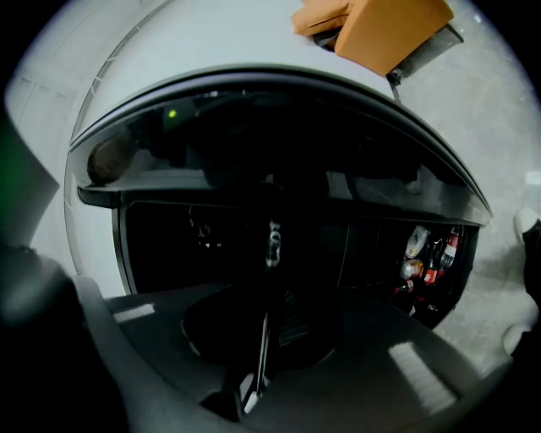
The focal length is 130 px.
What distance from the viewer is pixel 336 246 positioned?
1.386ft

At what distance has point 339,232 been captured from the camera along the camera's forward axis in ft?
1.385

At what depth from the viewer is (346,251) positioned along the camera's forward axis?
0.420 meters
